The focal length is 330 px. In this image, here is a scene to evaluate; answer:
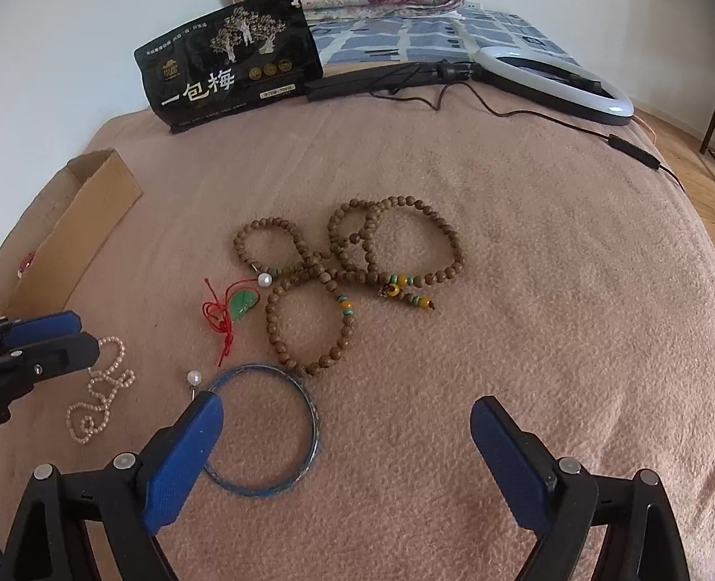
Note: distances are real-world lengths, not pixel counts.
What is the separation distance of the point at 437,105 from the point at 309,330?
283mm

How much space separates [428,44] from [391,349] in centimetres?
65.0

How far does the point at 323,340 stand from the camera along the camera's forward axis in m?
0.168

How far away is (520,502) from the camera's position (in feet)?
0.220

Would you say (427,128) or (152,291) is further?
(427,128)

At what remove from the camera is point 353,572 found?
104mm

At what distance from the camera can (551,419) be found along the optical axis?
5.11 inches

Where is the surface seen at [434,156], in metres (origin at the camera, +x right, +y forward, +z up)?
(0.064, 0.249, 0.111)

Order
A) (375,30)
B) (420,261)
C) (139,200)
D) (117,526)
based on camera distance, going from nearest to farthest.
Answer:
(117,526), (420,261), (139,200), (375,30)

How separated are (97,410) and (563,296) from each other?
307 millimetres

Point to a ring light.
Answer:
(559, 80)

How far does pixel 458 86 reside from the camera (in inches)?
13.17

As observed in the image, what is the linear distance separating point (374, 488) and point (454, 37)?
0.813 m

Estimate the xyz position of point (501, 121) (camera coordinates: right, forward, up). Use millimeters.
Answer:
(149, 278, 173)

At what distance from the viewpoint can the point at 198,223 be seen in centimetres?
24.1

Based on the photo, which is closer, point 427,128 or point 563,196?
point 563,196

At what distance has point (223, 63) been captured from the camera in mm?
315

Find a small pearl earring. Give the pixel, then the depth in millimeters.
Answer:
(193, 378), 160 millimeters

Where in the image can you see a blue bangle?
[262,427]

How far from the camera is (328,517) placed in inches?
4.72
